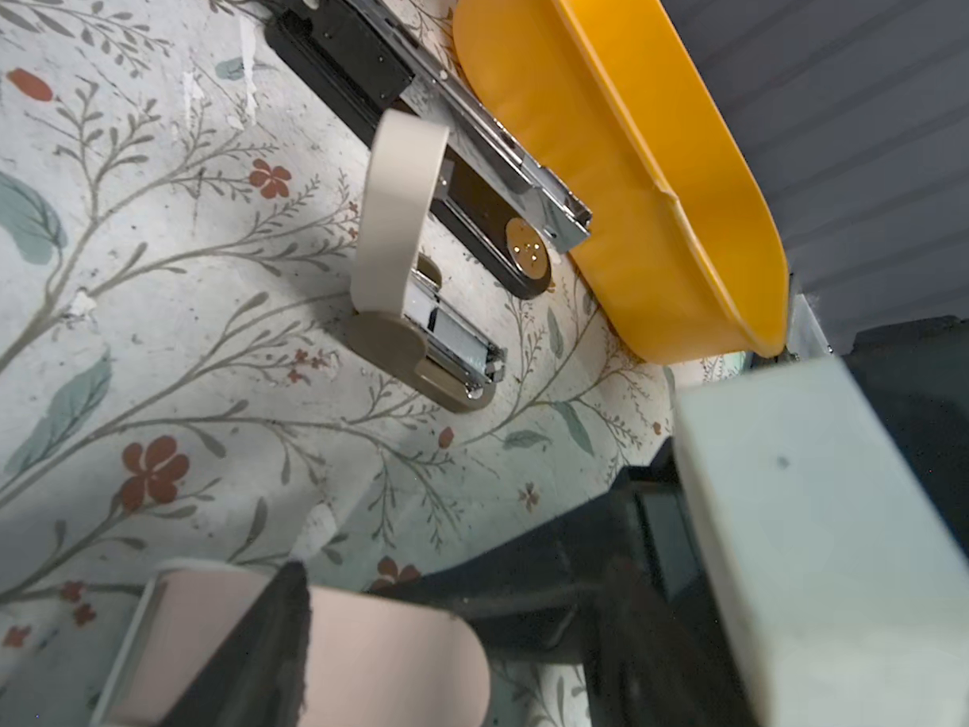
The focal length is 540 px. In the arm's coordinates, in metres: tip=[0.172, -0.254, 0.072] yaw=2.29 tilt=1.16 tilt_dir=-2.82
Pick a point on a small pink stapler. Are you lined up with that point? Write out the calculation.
Small pink stapler: pixel (392, 660)
Where the gripper would land, going straight down: (449, 595)
Error right in the image ≈ 0.003 m
Error up in the image ≈ -0.010 m
Image right, in the arm's axes = (cos(yaw), sin(yaw)) = (cos(2.29), sin(2.29)) = (-0.659, 0.752)
Image up, in the arm's axes = (-sin(yaw), cos(yaw)) = (-0.752, -0.659)
Move = error right × image right + error up × image up = 0.003 × (-0.659, 0.752) + (-0.010) × (-0.752, -0.659) = (0.006, 0.009) m
New position = tip + move = (0.172, -0.254) + (0.006, 0.009) = (0.178, -0.245) m
Length of the move = √(0.006² + 0.009²) = 0.011 m
Lined up (within 0.02 m)? 0.011 < 0.02, so yes
